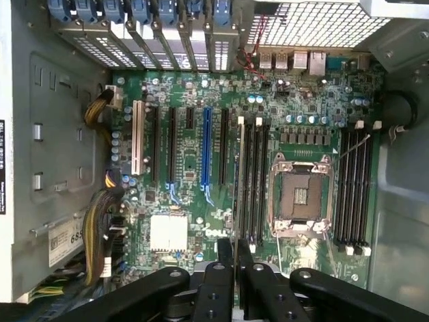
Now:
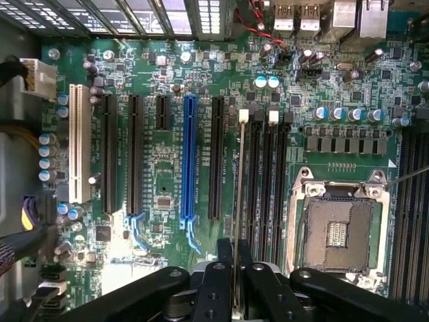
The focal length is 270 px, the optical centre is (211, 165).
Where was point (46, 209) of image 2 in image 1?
[116, 178]
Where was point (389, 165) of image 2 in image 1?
[333, 152]
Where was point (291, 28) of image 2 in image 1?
[270, 67]
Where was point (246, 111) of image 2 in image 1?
[242, 117]
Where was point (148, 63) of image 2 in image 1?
[180, 87]
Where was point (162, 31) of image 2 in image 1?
[190, 66]
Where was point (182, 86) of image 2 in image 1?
[202, 101]
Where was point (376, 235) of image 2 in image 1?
[325, 197]
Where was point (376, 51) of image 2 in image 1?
[322, 81]
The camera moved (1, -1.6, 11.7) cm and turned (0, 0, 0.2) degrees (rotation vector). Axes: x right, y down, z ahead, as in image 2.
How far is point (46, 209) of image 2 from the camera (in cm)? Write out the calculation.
Same point in image 1: (116, 178)
Lens distortion: small
With the camera's turn undone = (116, 178) rotated by (0, 0, -0.2) degrees = (116, 178)
Disparity in x = 116 - 46 = 70 px
Pixels from centre = 116 - 211 = -95 px
Depth = (focal length * move right - pixels from centre * move ahead) / disparity = (270 * 1 - (-95) * 11.7) / 70 = (270 - (-1111.5)) / 70 = 1381.5 / 70 = 19.7 cm
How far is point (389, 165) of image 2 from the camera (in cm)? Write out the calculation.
Same point in image 1: (333, 152)
Lens distortion: small
With the camera's turn undone = (333, 152) rotated by (0, 0, -0.2) degrees = (333, 152)
Disparity in x = 333 - 389 = -56 px
Pixels from centre = 333 - 211 = 122 px
Depth = (focal length * move right - pixels from centre * move ahead) / disparity = (270 * 1 - 122 * 11.7) / (-56) = (270 - 1427.4) / (-56) = -1157.4 / (-56) = 20.7 cm
